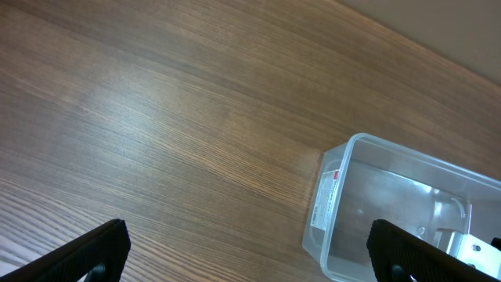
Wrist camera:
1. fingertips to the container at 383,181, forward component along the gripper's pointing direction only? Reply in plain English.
Measured along the approach axis, the fingertips are short of the container at 383,181 by 0.287 metres.
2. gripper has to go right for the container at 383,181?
yes
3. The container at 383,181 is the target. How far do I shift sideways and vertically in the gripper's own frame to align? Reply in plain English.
To line the gripper up with the container at 383,181 in its own frame, it should move 0.225 metres right and 0.177 metres down.
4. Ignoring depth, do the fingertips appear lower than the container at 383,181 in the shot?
Yes.
